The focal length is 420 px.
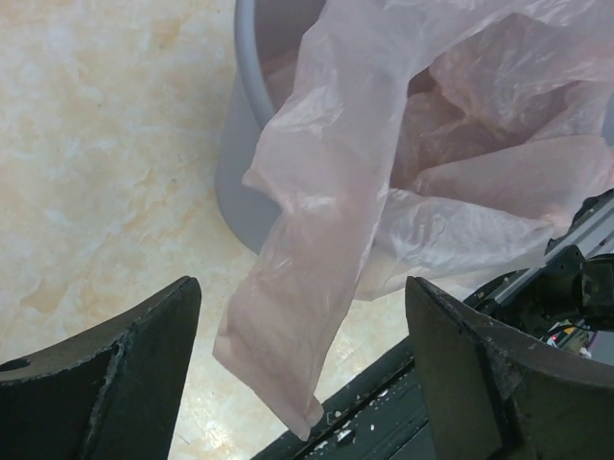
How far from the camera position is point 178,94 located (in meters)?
0.46

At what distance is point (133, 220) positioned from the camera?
1.384 ft

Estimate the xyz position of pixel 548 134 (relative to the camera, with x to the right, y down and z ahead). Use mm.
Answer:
(159, -63, 273)

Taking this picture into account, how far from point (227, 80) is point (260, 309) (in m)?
0.40

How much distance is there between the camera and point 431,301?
0.12 m

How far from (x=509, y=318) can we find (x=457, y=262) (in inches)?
15.98

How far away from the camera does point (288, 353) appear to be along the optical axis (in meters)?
0.15

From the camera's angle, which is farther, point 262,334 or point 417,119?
point 417,119

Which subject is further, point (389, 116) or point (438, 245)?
point (438, 245)

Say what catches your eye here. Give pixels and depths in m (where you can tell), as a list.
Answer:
- bag [425, 144]: 0.330 m
- bin [238, 144]

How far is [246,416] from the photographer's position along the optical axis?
42.7 centimetres

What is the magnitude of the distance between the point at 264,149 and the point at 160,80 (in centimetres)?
36.3

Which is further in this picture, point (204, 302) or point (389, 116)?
point (204, 302)

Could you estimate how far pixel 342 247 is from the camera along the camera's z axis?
15.3 cm

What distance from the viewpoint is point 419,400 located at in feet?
1.62

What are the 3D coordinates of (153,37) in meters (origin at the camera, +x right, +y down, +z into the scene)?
(-0.173, -0.218, 0.464)

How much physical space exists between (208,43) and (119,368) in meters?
0.48

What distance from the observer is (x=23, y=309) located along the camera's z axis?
1.227 feet
